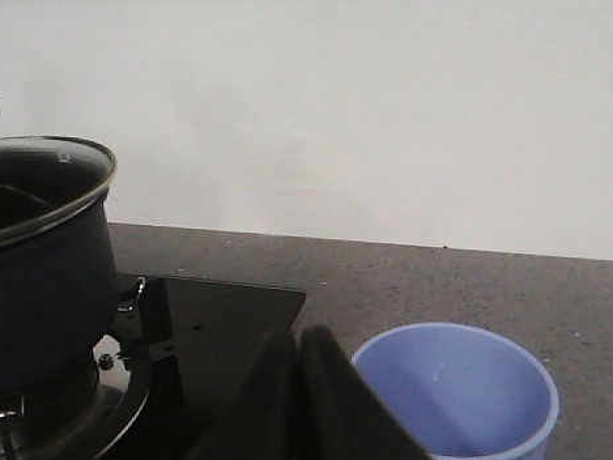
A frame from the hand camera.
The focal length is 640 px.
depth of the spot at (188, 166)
24.6 inches
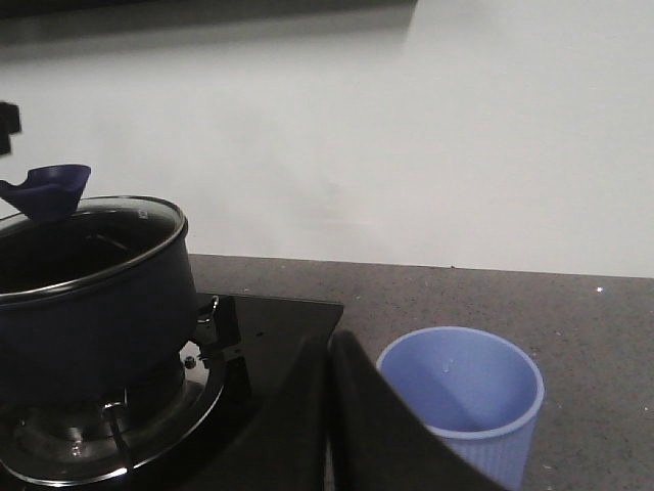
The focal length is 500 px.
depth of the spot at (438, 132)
20.5 inches
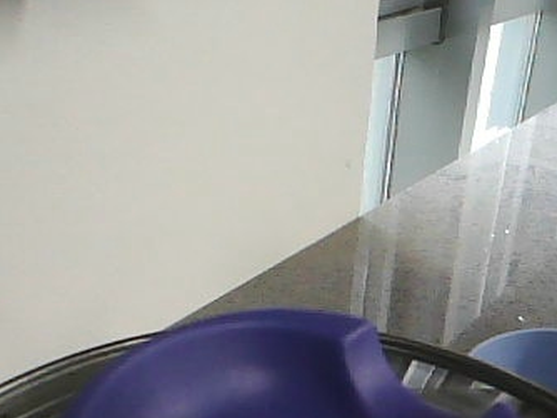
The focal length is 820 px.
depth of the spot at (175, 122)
22.8 inches
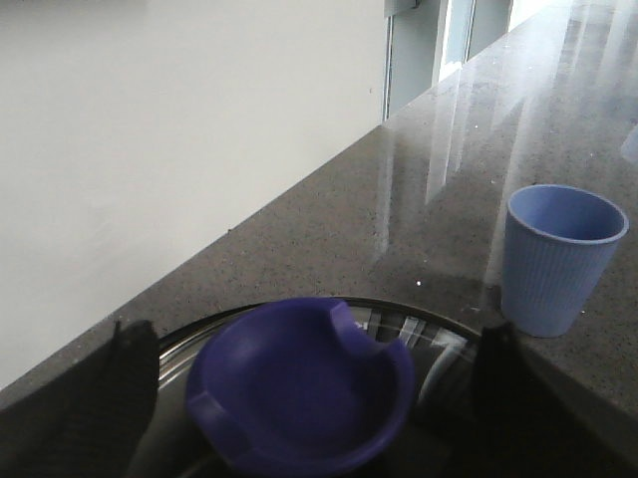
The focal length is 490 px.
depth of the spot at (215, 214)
20.4 inches
